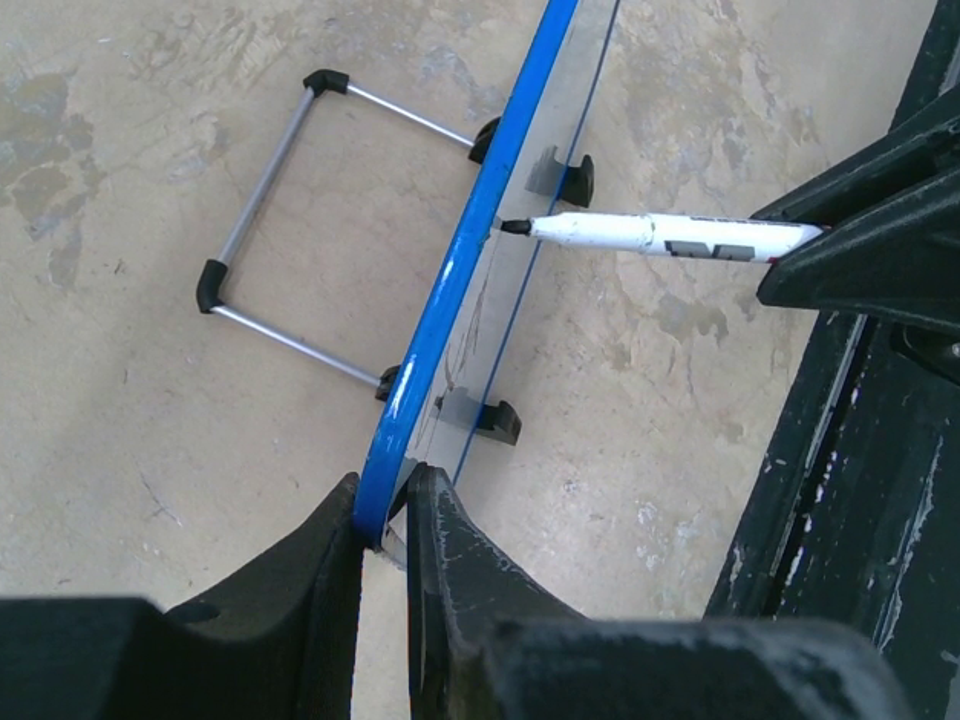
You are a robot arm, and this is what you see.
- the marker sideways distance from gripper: Right 8.6 centimeters.
